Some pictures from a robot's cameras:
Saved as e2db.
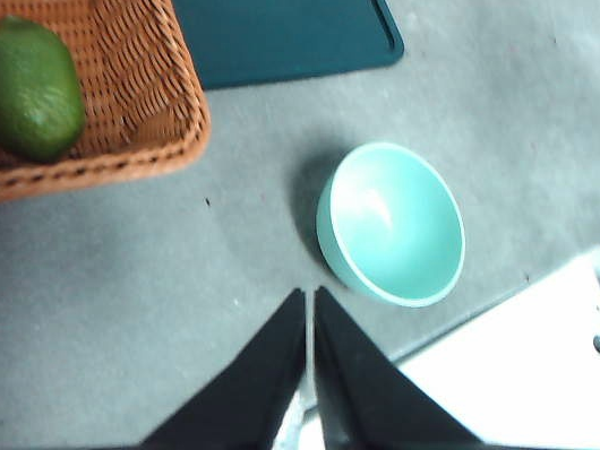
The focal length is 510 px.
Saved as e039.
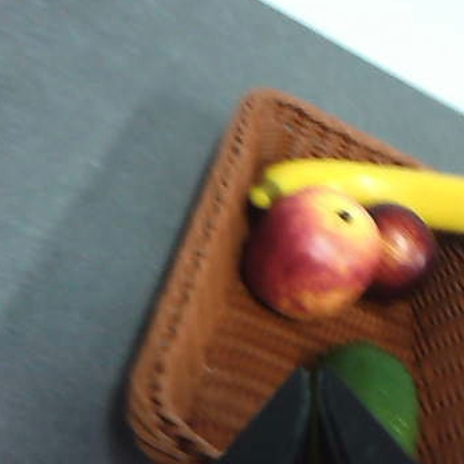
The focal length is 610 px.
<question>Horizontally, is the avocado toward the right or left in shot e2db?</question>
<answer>left</answer>
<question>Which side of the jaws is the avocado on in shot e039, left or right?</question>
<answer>right</answer>
